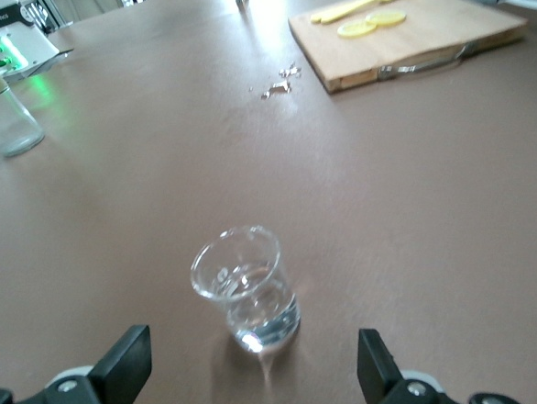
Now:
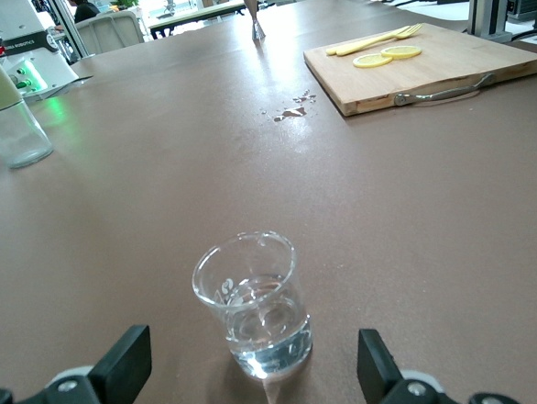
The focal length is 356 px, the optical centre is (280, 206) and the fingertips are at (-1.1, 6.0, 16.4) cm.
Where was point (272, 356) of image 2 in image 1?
[266, 332]
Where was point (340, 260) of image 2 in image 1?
[324, 241]
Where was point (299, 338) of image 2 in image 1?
[287, 314]
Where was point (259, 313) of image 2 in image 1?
[252, 296]
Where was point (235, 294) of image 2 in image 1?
[230, 280]
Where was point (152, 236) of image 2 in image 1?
[150, 224]
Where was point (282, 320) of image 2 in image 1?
[273, 300]
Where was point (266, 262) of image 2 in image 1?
[255, 252]
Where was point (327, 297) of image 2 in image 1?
[313, 276]
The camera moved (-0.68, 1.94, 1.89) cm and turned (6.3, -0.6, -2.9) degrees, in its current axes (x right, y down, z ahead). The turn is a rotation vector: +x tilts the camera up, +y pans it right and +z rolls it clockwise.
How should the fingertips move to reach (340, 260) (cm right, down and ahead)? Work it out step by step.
Same point in image 1: (324, 241)
Lens distortion: small
Without the rotation = (324, 241) rotated by (-6.3, 0.6, 2.9) degrees = (326, 284)
Disparity in y = 284 - 260 = 24 px
Pixels from centre = 284 - 206 = 78 px
Depth = (focal length * move down - pixels from centre * move ahead) / disparity = (356 * 1.94 - 78 * 1.89) / 24 = (690.64 - 147.42) / 24 = 543.22 / 24 = 22.6 cm
Right of the camera = (x - centre x) * depth / focal length = (340 - 280) * 22.6 / 356 = 3.8 cm
Down from the camera = (y - centre y) * depth / focal length = (260 - 206) * 22.6 / 356 = 3.4 cm
From the fingertips = (right, down, depth) - fingertips = (3.8, 3.4, 22.6) - (-1.1, 6.0, 16.4) = (4.9, -2.6, 6.2) cm
Between the fingers? no
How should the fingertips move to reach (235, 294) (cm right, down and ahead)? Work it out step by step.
Same point in image 1: (230, 280)
Lens distortion: small
Without the rotation = (230, 280) rotated by (-6.3, 0.6, 2.9) degrees = (228, 319)
Disparity in y = 319 - 294 = 25 px
Pixels from centre = 319 - 206 = 113 px
Depth = (focal length * move down - pixels from centre * move ahead) / disparity = (356 * 1.94 - 113 * 1.89) / 25 = (690.64 - 213.57) / 25 = 477.07 / 25 = 19.1 cm
Right of the camera = (x - centre x) * depth / focal length = (235 - 280) * 19.1 / 356 = -2.4 cm
Down from the camera = (y - centre y) * depth / focal length = (294 - 206) * 19.1 / 356 = 4.7 cm
From the fingertips = (right, down, depth) - fingertips = (-2.4, 4.7, 19.1) - (-1.1, 6.0, 16.4) = (-1.3, -1.3, 2.7) cm
Between the fingers? no
